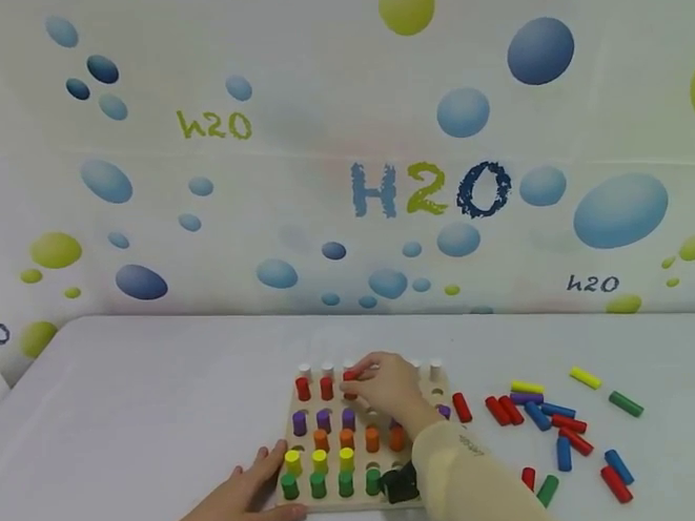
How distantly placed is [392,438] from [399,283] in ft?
0.889

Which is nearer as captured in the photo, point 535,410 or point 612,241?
point 535,410

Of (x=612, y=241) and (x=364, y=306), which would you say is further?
(x=364, y=306)

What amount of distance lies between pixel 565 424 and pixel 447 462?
256mm

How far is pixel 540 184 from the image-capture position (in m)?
0.612

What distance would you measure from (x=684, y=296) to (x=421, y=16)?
23.45 inches

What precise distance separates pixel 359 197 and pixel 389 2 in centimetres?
23.3

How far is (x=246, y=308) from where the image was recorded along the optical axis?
777 millimetres

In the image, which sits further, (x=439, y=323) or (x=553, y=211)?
(x=439, y=323)

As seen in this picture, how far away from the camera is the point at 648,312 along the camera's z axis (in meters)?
0.735

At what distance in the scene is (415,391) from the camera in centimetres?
49.9

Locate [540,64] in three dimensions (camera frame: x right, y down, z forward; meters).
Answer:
(0.204, -0.228, 0.524)

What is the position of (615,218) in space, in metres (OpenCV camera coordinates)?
(0.360, -0.065, 0.640)

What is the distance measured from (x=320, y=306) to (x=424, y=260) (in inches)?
7.09

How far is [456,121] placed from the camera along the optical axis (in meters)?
0.570

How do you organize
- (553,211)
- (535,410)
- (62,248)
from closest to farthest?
(535,410), (553,211), (62,248)

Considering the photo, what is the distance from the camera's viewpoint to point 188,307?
0.785 meters

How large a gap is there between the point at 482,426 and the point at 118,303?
0.550 meters

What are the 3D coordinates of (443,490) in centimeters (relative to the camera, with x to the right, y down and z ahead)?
(7.1, 19.1, 35.8)

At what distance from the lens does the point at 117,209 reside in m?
0.686

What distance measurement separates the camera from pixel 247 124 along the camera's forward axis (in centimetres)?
59.7

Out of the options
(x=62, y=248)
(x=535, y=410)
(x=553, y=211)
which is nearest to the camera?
(x=535, y=410)

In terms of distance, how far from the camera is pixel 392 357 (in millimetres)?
544
